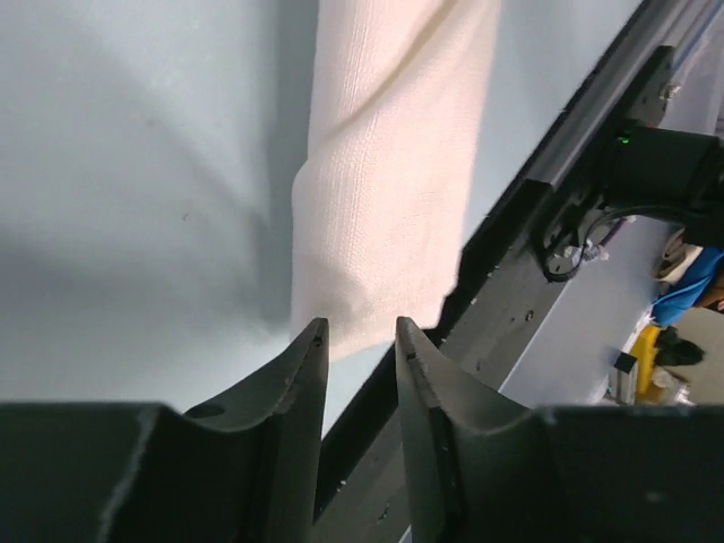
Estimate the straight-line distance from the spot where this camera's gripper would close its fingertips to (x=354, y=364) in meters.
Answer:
0.08

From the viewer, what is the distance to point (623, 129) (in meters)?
0.32

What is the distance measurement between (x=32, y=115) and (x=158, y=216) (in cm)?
3.8

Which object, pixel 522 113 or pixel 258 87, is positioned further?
pixel 522 113

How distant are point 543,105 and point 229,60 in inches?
7.93

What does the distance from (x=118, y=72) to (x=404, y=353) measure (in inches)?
3.92

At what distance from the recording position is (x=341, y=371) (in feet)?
0.72

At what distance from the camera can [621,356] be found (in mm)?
706

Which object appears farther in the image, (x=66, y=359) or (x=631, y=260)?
(x=631, y=260)

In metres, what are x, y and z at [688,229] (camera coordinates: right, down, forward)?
(0.219, -0.031, 0.297)

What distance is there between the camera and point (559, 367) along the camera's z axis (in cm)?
48.1

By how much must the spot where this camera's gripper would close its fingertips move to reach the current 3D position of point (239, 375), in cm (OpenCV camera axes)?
(-4.8, 2.1, 2.3)

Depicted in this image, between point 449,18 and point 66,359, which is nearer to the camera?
point 66,359

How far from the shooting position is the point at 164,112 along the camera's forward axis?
0.12 metres

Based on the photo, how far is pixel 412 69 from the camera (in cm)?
14.2

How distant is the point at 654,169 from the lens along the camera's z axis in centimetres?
29.9

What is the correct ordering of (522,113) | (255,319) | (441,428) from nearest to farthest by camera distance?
(441,428) < (255,319) < (522,113)

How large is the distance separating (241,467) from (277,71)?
0.401ft

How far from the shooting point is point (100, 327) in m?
0.13

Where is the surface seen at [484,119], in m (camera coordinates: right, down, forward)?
(0.060, -0.079, 0.224)

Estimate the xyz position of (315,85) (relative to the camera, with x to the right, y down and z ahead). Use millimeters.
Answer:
(-16, -60, 140)

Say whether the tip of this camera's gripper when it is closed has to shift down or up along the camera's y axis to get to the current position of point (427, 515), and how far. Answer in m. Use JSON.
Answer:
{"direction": "down", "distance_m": 0.023}

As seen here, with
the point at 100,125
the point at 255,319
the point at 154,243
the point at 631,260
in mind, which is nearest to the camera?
the point at 100,125

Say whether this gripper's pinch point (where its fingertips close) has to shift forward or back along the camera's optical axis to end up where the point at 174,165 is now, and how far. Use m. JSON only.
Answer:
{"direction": "back", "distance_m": 0.023}

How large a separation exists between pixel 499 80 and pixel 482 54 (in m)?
0.06

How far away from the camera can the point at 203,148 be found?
0.427 feet
